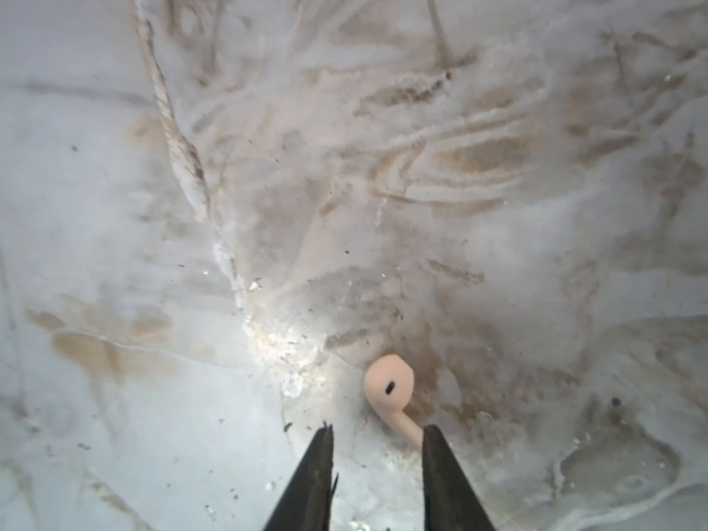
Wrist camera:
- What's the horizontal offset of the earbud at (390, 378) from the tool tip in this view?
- right by 0.2 inches
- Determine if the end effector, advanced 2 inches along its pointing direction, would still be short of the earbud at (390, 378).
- no
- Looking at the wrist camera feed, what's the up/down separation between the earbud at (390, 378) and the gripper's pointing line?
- up by 0.1 inches
